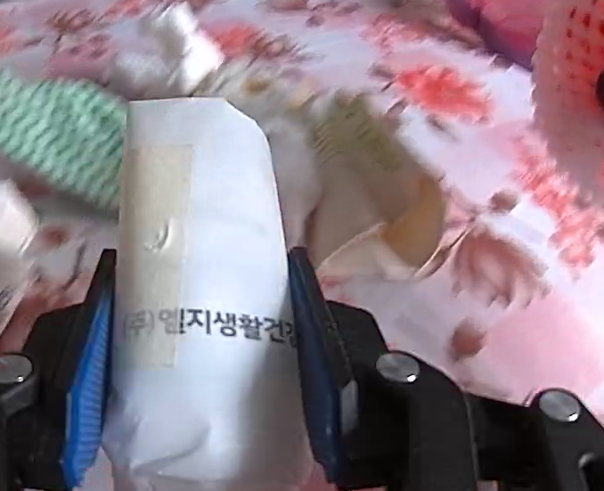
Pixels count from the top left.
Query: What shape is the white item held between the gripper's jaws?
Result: Roughly cylindrical
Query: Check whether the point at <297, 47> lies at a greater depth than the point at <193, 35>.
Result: yep
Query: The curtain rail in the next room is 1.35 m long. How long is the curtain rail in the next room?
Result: 1.35 m
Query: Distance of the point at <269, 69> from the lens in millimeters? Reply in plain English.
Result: Measured from the camera, the point at <269, 69> is 378 millimeters away.
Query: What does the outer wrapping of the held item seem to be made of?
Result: White paper
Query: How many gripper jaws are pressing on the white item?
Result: Two
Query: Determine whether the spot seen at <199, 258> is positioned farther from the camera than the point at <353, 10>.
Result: nope
